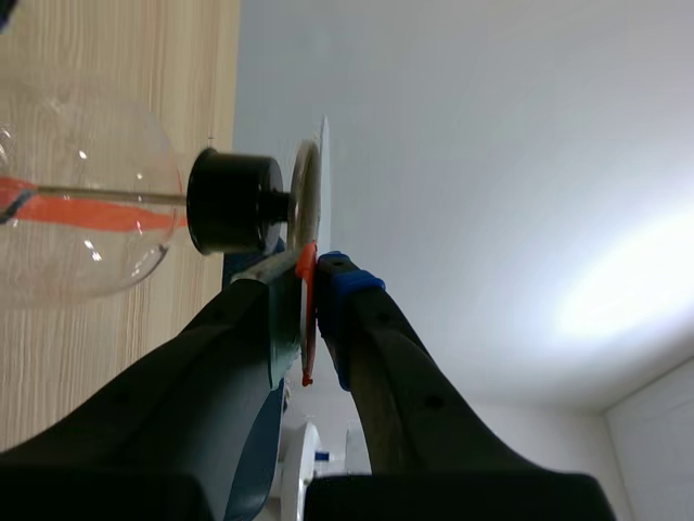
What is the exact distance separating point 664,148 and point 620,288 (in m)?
0.68

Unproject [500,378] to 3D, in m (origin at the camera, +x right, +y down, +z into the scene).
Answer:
(0.827, 0.679, 2.384)

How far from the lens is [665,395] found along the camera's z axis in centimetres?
219.5

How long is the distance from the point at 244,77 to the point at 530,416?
2.55m

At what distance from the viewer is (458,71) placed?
3.312 feet

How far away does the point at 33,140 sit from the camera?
216mm

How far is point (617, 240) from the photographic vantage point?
1448 millimetres

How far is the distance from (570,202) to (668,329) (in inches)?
41.06

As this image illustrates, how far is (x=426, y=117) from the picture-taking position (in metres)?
1.11

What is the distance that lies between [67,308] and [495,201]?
126.5cm

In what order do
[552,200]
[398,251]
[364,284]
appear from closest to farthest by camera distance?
[364,284]
[552,200]
[398,251]

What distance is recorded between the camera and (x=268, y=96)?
3.503ft

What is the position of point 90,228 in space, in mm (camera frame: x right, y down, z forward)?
(-167, -19, 267)

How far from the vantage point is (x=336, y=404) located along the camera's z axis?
2.64m

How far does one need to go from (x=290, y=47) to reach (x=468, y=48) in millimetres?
411

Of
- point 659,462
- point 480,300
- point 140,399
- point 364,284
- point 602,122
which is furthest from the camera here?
point 659,462

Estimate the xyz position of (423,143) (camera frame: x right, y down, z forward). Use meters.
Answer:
(0.194, -0.317, 1.181)

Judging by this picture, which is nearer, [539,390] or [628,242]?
[628,242]

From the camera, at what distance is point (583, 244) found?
1.47 m

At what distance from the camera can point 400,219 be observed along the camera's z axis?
142.0 centimetres

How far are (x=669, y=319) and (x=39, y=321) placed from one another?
2.23 m

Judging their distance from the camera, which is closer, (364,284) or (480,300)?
(364,284)

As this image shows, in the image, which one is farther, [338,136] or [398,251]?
[398,251]
